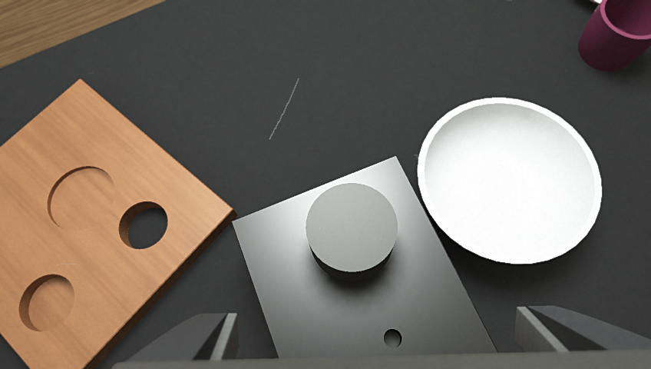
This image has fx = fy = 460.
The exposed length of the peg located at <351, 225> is 2.0 cm.
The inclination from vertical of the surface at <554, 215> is 44°.
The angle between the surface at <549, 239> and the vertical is 32°.
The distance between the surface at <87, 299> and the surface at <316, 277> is 12.1 cm.
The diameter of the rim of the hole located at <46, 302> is 2.8 cm.
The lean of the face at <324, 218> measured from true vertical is 90°.
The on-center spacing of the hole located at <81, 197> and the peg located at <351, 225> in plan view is 14.8 cm.
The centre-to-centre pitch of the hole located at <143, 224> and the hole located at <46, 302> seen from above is 5.8 cm.
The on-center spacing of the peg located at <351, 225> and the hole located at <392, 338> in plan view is 4.3 cm.
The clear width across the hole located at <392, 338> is 0.7 cm.
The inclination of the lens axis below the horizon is 68°.
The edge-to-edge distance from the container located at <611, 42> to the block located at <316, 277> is 14.2 cm.
